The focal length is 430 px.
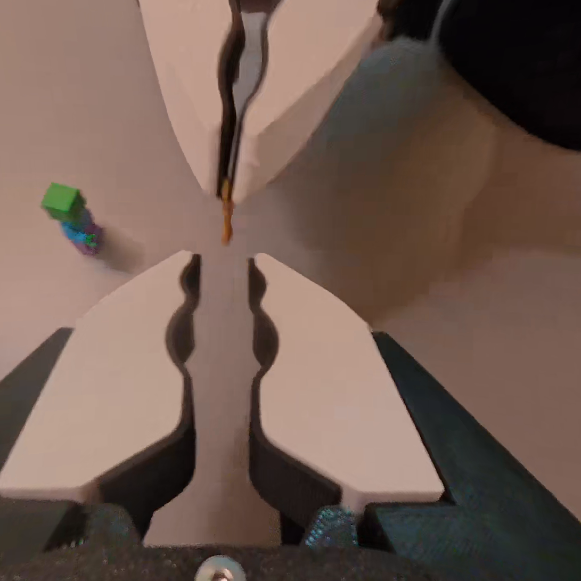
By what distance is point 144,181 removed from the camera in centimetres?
21.5

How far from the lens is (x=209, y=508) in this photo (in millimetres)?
169

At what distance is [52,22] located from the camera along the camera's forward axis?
0.804 ft

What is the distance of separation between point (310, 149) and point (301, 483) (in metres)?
0.19

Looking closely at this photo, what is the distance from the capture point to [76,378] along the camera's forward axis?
75mm

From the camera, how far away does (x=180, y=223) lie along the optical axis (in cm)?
20.9

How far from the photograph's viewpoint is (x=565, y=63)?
23.5cm

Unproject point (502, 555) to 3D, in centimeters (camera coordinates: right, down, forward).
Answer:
(2.7, 3.5, 6.1)

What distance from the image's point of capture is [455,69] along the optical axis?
0.25 m

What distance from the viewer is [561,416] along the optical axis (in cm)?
19.5

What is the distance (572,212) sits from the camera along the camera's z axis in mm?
229

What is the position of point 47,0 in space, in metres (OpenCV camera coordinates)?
(-0.156, -0.184, 0.250)

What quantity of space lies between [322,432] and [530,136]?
228 mm

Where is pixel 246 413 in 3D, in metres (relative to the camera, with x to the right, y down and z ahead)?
(-0.021, 0.053, 0.183)

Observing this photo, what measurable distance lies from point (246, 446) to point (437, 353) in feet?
0.30
